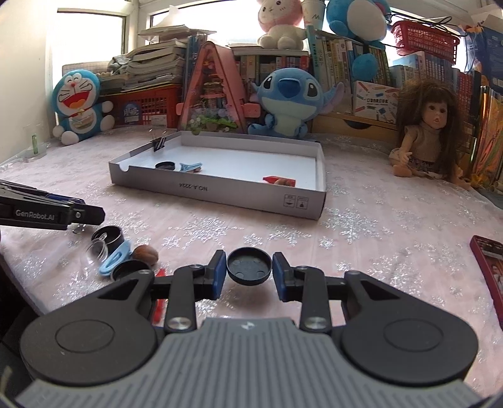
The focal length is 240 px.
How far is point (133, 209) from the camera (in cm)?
26.0
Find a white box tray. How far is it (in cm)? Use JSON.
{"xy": [236, 162], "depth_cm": 40.8}
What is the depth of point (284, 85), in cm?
45.0
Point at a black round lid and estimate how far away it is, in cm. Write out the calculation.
Location: (248, 265)
Endpoints: (249, 247), (249, 285)
Span in the image = 285 - 247 = 38 px
Real span ≈ 2.7 cm
Distance from the camera = focal length · real span / span in the image = 240 · 2.7 / 38 = 17.1 cm
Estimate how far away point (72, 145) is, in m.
0.558
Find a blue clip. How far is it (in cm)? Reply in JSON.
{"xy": [121, 254], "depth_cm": 17.6}
